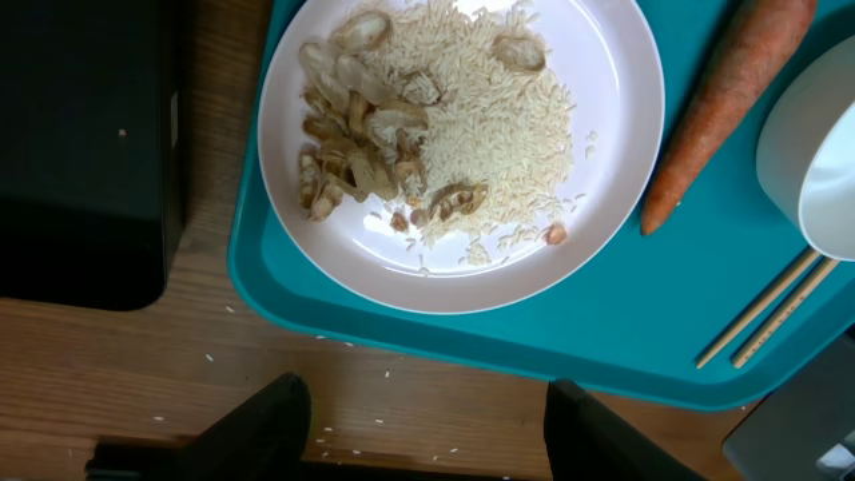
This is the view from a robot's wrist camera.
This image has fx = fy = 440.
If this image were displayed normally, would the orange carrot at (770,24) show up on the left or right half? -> Right.
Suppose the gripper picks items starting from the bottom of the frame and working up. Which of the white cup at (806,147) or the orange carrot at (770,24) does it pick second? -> The orange carrot.
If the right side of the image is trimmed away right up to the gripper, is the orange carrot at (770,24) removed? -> Yes.
